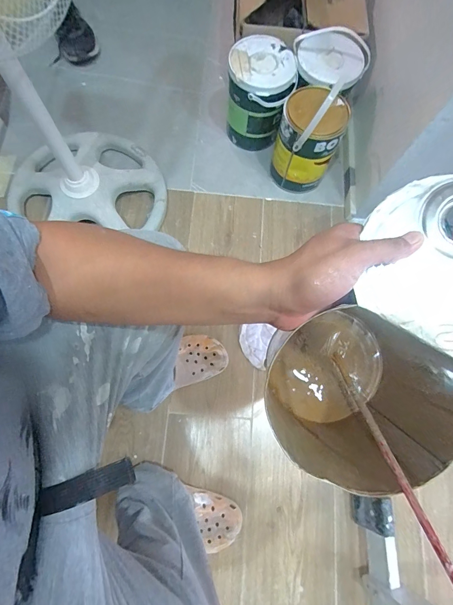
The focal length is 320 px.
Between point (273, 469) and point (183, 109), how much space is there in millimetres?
1084

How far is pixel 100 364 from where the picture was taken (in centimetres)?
34.3

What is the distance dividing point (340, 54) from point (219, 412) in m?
0.976

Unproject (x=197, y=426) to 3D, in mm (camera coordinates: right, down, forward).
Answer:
(-71, 301, 776)

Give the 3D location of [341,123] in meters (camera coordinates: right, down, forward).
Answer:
(0.281, -0.435, 0.777)

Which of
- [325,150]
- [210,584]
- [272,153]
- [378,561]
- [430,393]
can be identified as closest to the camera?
[430,393]

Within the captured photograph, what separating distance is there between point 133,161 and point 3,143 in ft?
1.314

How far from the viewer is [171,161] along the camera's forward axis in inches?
37.86

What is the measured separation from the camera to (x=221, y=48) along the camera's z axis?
42.58 inches

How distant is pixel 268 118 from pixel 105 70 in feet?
1.959

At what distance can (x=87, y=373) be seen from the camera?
340 mm

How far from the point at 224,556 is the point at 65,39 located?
1.514 meters

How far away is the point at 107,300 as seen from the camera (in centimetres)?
27.7

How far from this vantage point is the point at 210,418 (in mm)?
786

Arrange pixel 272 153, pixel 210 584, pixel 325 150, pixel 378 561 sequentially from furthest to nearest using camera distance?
pixel 272 153
pixel 325 150
pixel 378 561
pixel 210 584

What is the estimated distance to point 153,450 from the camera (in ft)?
2.462

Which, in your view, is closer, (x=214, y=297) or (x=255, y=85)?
(x=214, y=297)

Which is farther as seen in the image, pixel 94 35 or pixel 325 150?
pixel 94 35

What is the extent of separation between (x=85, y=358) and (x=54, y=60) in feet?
3.850

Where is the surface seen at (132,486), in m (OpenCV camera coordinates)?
(-0.193, 0.376, 0.652)

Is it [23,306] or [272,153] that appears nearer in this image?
[23,306]

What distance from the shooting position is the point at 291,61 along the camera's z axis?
0.822m

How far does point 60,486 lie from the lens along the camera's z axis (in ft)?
1.049
